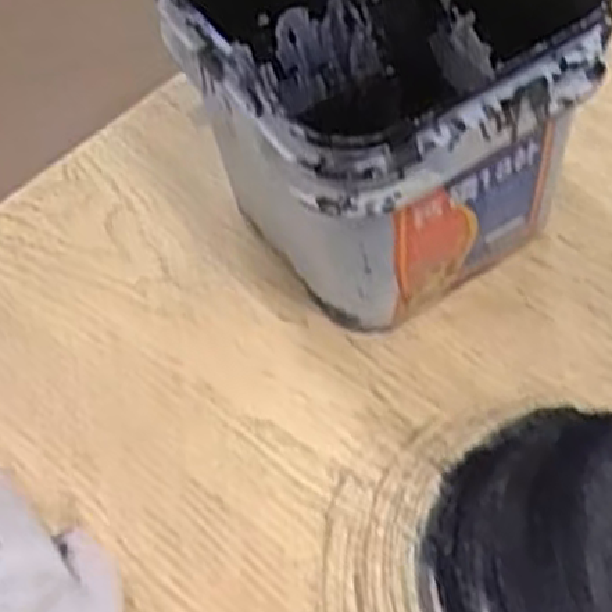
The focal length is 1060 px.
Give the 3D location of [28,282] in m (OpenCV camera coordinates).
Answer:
(-0.183, -0.017, 0.727)

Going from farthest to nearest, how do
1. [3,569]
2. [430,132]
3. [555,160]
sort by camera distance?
[555,160] → [3,569] → [430,132]

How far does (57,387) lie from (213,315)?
0.105m

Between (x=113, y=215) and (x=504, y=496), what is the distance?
33.1cm

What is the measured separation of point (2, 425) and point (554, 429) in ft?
1.090

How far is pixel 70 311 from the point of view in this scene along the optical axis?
2.331 ft

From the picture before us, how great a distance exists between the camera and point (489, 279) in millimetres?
689

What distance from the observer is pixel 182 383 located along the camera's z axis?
67.1 centimetres

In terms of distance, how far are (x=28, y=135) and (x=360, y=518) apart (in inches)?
52.70

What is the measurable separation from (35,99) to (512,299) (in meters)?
1.315

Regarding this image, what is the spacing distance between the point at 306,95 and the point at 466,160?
0.778 feet

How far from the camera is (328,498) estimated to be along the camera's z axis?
626 millimetres

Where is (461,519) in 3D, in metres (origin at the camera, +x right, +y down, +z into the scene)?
(0.088, 0.120, 0.608)

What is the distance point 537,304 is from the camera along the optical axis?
0.677 metres

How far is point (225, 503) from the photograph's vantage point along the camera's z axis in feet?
2.066

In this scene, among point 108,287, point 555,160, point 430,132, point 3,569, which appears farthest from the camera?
point 108,287

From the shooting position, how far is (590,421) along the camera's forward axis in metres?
0.632

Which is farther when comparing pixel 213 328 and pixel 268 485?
pixel 213 328

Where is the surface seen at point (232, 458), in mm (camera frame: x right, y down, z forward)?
(-42, 89, 642)

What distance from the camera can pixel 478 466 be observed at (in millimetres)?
626

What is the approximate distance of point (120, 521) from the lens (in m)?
0.631

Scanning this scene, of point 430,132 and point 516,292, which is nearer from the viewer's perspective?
point 430,132
